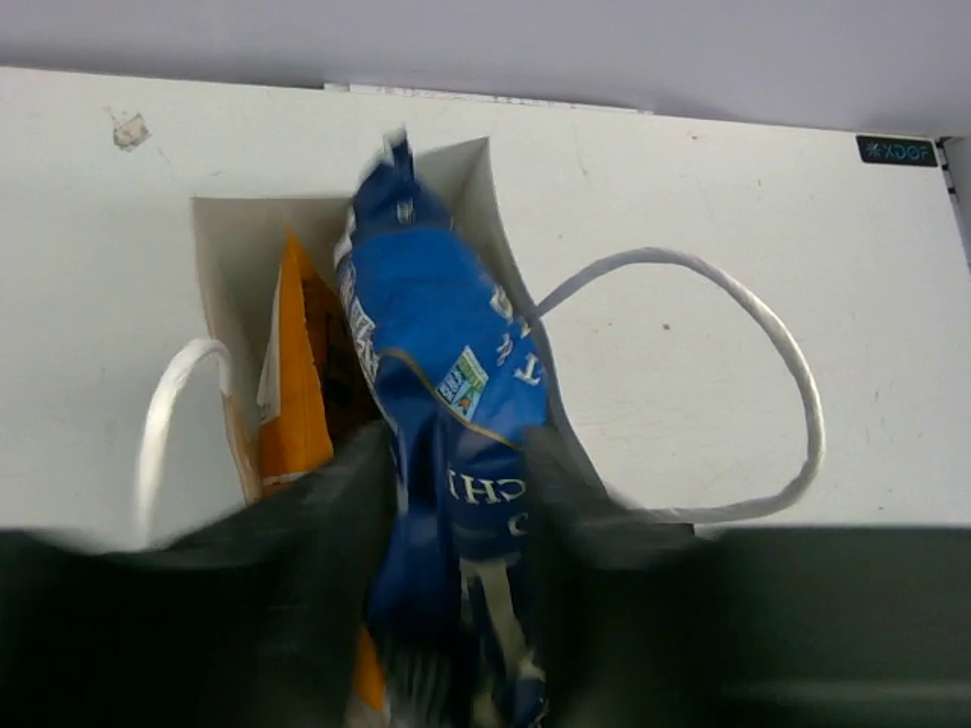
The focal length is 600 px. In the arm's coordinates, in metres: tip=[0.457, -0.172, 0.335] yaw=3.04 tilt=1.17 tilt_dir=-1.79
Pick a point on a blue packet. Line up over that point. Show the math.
Blue packet: at (442, 349)
Spot straight below the gripper: (452, 436)
Gap right in the image: about -0.005 m
Gap up in the image: about 0.020 m
Image right, in the arm's axes = (cos(yaw), sin(yaw)) = (cos(3.04), sin(3.04)) = (-0.995, 0.101)
Image up, in the arm's axes = (-sin(yaw), cos(yaw)) = (-0.101, -0.995)
Move = gap right * image right + gap up * image up = -0.005 * (-0.995, 0.101) + 0.020 * (-0.101, -0.995) = (0.003, -0.020) m
Target = tip + move = (0.457, -0.172) + (0.003, -0.020) = (0.460, -0.192) m
Length of the move = sqrt(0.003^2 + (-0.020)^2) = 0.02022 m
Lined up to begin with (within 0.02 m)? 0.02022 >= 0.02, so no
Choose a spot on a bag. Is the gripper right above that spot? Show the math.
Bag: at (229, 251)
Spot straight below the gripper: (452, 436)
Gap right in the image: about -0.065 m
Gap up in the image: about 0.070 m
Image right, in the arm's axes = (cos(yaw), sin(yaw)) = (cos(3.04), sin(3.04)) = (-0.995, 0.101)
Image up, in the arm's axes = (-sin(yaw), cos(yaw)) = (-0.101, -0.995)
Move = gap right * image right + gap up * image up = -0.065 * (-0.995, 0.101) + 0.070 * (-0.101, -0.995) = (0.058, -0.076) m
Target = tip + move = (0.457, -0.172) + (0.058, -0.076) = (0.515, -0.248) m
Length of the move = sqrt(0.058^2 + (-0.076)^2) = 0.096 m
Lined up (within 0.02 m)? 0.096 >= 0.02, so no
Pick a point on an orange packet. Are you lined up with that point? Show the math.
Orange packet: at (296, 401)
Spot straight below the gripper: (452, 436)
Gap right in the image: about -0.039 m
Gap up in the image: about 0.020 m
Image right, in the arm's axes = (cos(yaw), sin(yaw)) = (cos(3.04), sin(3.04)) = (-0.995, 0.101)
Image up, in the arm's axes = (-sin(yaw), cos(yaw)) = (-0.101, -0.995)
Move = gap right * image right + gap up * image up = -0.039 * (-0.995, 0.101) + 0.020 * (-0.101, -0.995) = (0.037, -0.024) m
Target = tip + move = (0.457, -0.172) + (0.037, -0.024) = (0.494, -0.196) m
Length of the move = sqrt(0.037^2 + (-0.024)^2) = 0.044 m
Lined up (within 0.02 m)? 0.044 >= 0.02, so no
